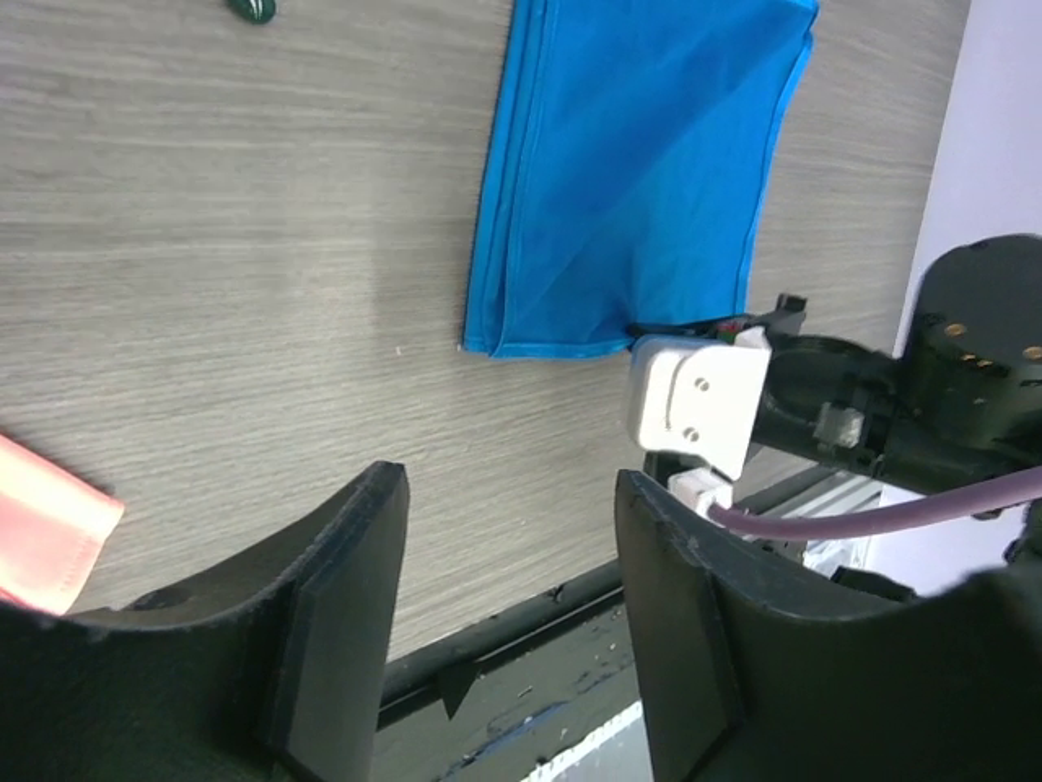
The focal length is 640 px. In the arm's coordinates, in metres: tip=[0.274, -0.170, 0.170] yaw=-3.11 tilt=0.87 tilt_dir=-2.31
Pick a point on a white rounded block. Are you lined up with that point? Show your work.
White rounded block: pixel (699, 393)
Spot straight below the gripper: (268, 354)
Gap right in the picture ≈ 0.110 m
Gap up in the picture ≈ -0.007 m
Picture right, in the arm's axes = (cos(yaw), sin(yaw)) = (cos(-3.11), sin(-3.11)) = (-1.000, -0.032)
Picture up, in the arm's axes = (-sin(yaw), cos(yaw)) = (0.032, -1.000)
Move = gap right × picture right + gap up × picture up = 0.110 × (-1.000, -0.032) + (-0.007) × (0.032, -1.000) = (-0.110, 0.003) m
Target = tip + move = (0.274, -0.170) + (-0.110, 0.003) = (0.164, -0.167) m
Distance to move = √((-0.110)² + 0.003²) = 0.110 m
Lined up (within 0.02 m)? 0.110 ≥ 0.02, so no
